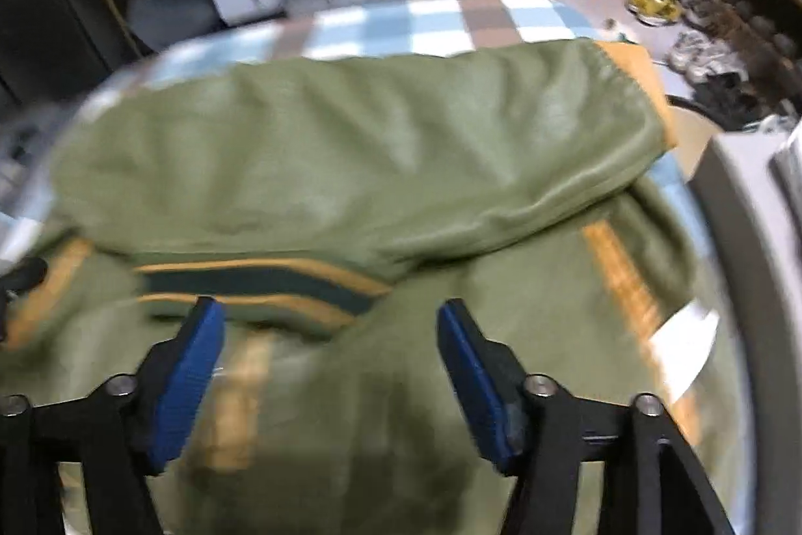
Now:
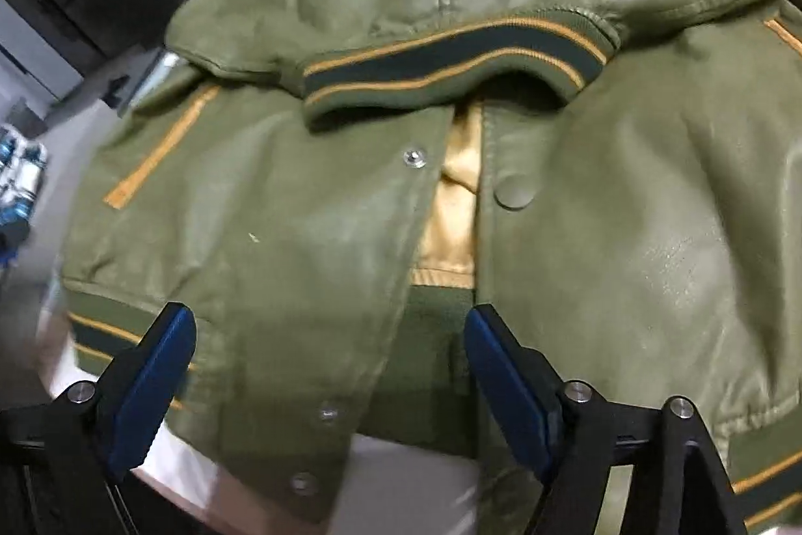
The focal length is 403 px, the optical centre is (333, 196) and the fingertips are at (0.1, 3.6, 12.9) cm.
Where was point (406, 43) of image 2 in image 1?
[214, 263]
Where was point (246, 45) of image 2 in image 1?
[106, 216]
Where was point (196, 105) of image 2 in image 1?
[71, 259]
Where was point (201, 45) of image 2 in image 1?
[74, 200]
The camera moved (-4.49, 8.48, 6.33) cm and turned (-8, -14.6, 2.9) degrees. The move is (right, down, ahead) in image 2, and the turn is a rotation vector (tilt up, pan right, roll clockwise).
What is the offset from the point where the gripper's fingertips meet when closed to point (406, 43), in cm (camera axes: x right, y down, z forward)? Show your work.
In image 1: (214, 263)
Lens distortion: too large to triangulate
Estimated depth ~ 18.8 cm
Right of the camera ~ 3.6 cm
Down from the camera ~ -7.6 cm
Offset = (right, down, depth) - fingertips = (3.6, -7.6, 18.8) - (0.1, 3.6, 12.9) = (3.5, -11.2, 5.9) cm
Between the fingers? no
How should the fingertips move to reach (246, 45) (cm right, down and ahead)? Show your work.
In image 1: (106, 216)
Lens distortion: too large to triangulate
Estimated depth ~ 25.1 cm
Right of the camera ~ -5.8 cm
Down from the camera ~ -10.1 cm
Offset = (right, down, depth) - fingertips = (-5.8, -10.1, 25.1) - (0.1, 3.6, 12.9) = (-5.9, -13.7, 12.2) cm
Between the fingers? no
